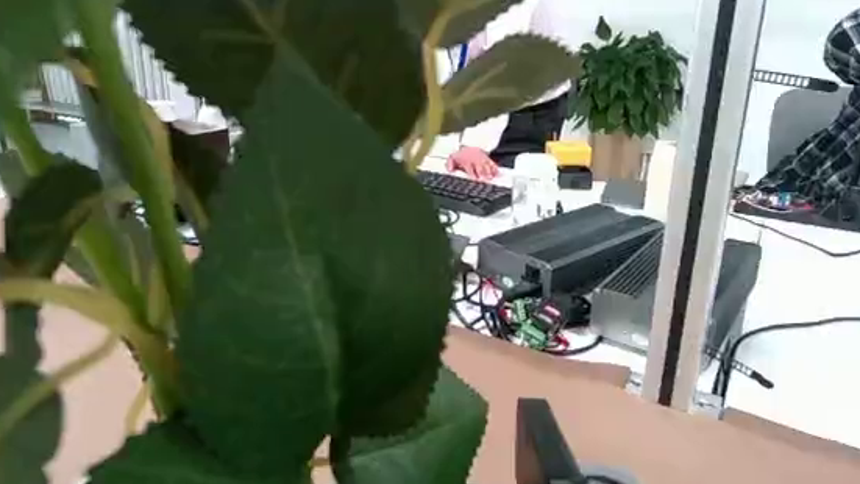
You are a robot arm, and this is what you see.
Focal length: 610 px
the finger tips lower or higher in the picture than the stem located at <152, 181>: Lower.
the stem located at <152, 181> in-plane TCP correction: Left 3 centimeters, up 6 centimeters.
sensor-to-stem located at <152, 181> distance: 10 centimeters.
